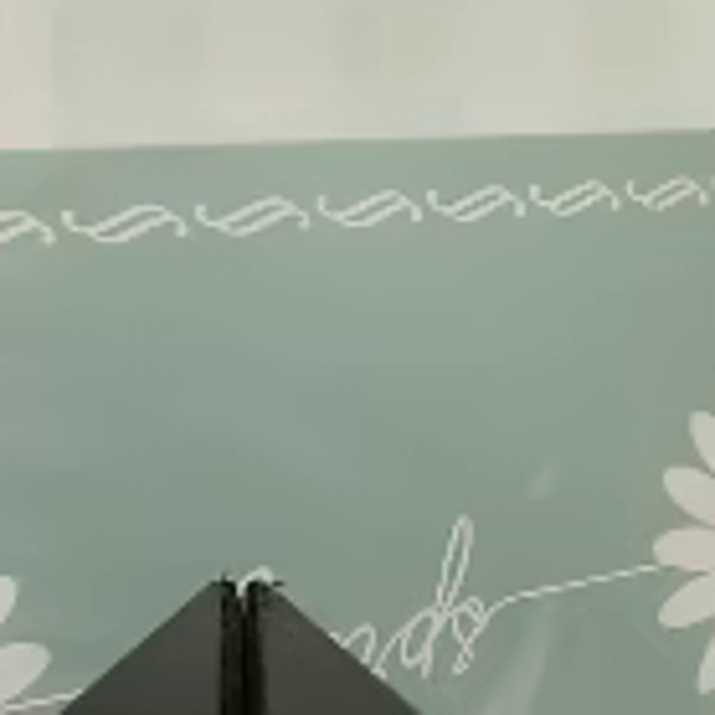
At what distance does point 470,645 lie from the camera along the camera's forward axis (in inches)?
13.84

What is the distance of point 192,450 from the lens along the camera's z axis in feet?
1.022

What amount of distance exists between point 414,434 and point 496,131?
8.9cm

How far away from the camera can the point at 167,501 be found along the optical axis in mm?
308

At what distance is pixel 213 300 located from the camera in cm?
31.4

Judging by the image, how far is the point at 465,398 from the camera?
351 mm

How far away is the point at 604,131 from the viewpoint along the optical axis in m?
0.373

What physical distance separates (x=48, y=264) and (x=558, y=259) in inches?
5.91

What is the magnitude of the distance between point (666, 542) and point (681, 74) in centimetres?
14.2

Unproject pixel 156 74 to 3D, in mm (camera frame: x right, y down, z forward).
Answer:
(-49, -70, 306)

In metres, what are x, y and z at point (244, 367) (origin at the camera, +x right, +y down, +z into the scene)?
(-0.029, 0.003, 0.318)

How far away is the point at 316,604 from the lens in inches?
12.89

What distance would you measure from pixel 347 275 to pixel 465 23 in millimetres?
79

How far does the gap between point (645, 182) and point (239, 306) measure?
138 millimetres

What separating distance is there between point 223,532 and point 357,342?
0.063m

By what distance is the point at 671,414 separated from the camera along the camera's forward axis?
386 mm

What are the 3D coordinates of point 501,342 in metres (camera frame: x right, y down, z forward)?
(0.041, -0.004, 0.356)

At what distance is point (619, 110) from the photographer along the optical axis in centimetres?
37.6
